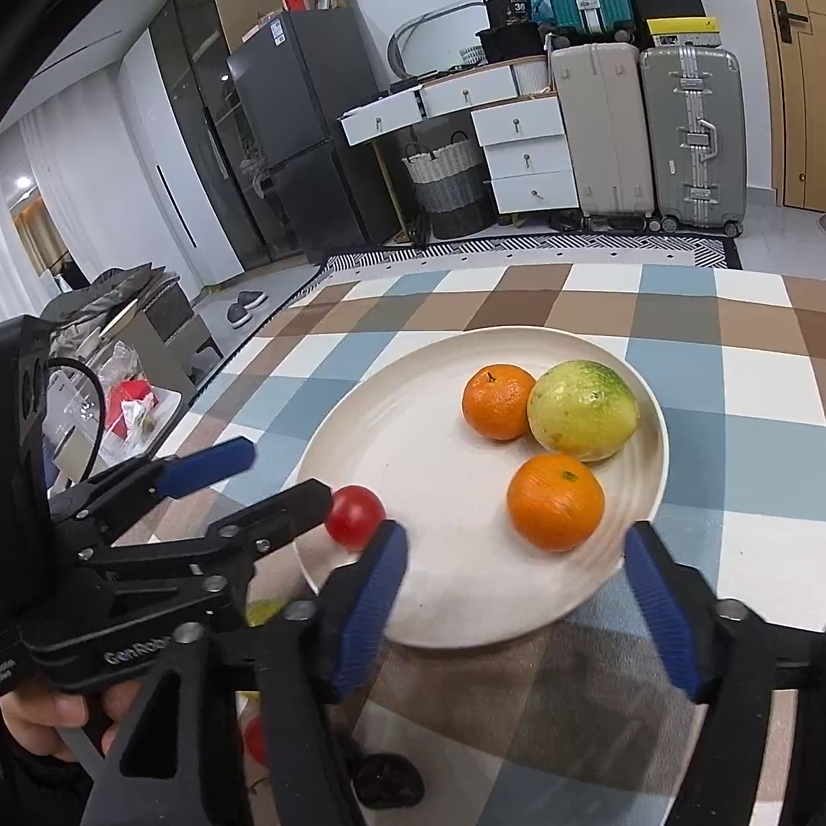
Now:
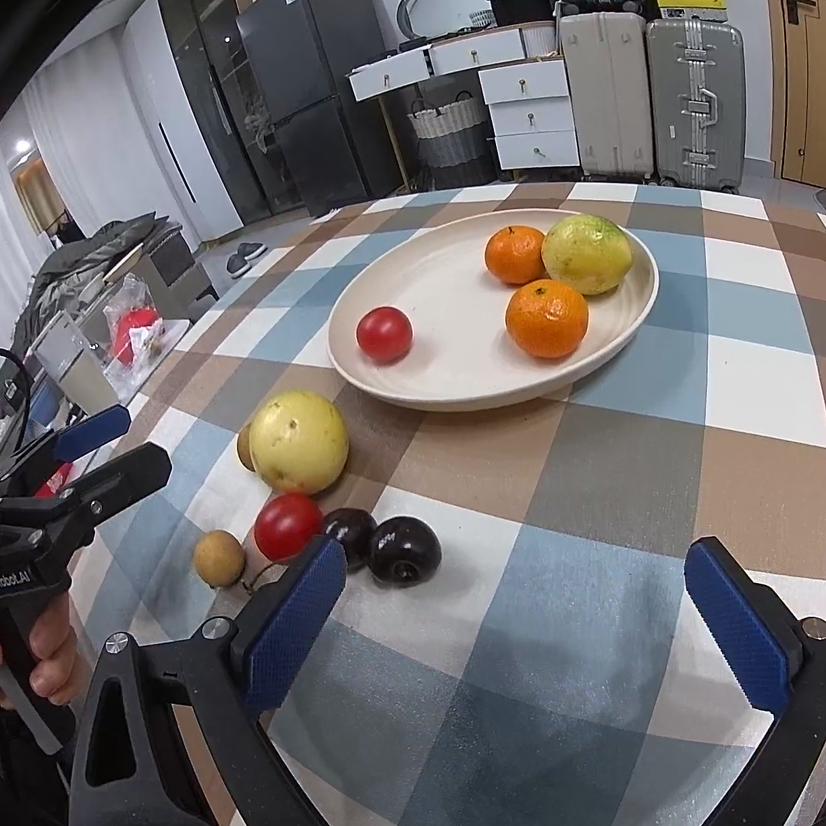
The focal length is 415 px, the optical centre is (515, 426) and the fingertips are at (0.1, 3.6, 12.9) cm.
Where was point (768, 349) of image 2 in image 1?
[793, 523]
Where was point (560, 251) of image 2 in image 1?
[548, 423]
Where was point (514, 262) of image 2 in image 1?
[496, 421]
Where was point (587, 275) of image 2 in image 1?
[583, 451]
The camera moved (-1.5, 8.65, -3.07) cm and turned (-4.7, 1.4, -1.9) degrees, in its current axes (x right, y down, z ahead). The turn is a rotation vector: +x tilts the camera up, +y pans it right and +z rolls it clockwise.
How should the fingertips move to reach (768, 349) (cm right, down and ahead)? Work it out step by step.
Same point in image 1: (793, 523)
Lens distortion: too large to triangulate
Depth by eye ≈ 21.3 cm
Right of the camera ≈ 15.2 cm
Down from the camera ≈ -4.7 cm
Offset = (right, down, depth) − fingertips = (15.2, -4.7, 21.3) − (0.1, 3.6, 12.9) = (15.1, -8.3, 8.4) cm
Would the fingertips close on that exact spot? no
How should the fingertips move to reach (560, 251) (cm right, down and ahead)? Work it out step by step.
Same point in image 1: (548, 423)
Lens distortion: too large to triangulate
Depth by eye ≈ 23.2 cm
Right of the camera ≈ 2.7 cm
Down from the camera ≈ -10.5 cm
Offset = (right, down, depth) − fingertips = (2.7, -10.5, 23.2) − (0.1, 3.6, 12.9) = (2.6, -14.1, 10.3) cm
Would the fingertips close on that exact spot? no
